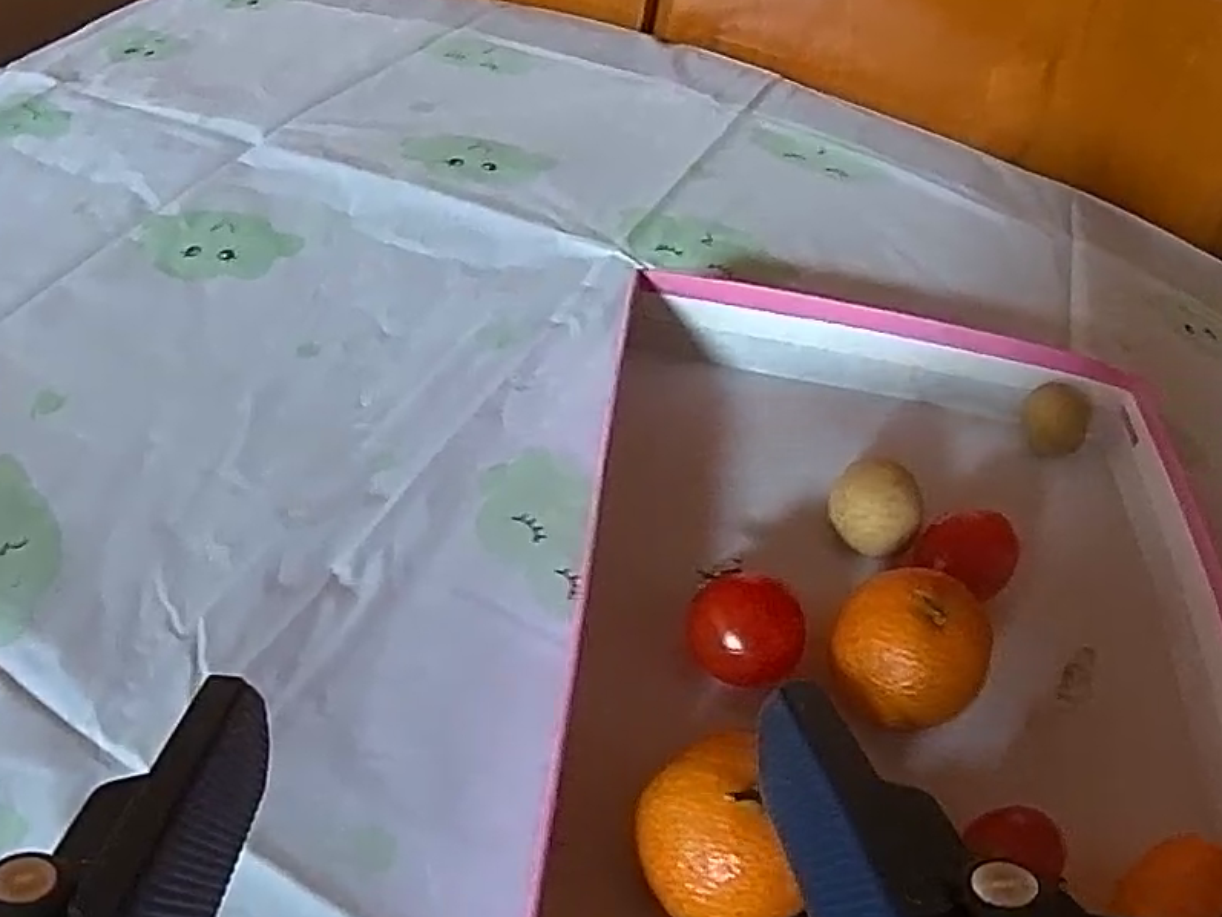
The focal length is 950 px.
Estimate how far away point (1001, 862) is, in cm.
7.5
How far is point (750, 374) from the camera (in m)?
0.302
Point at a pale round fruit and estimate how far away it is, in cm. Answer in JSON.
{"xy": [879, 511], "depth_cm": 23.6}
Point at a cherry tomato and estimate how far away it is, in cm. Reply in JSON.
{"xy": [742, 621], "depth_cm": 20.7}
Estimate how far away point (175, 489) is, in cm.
25.4
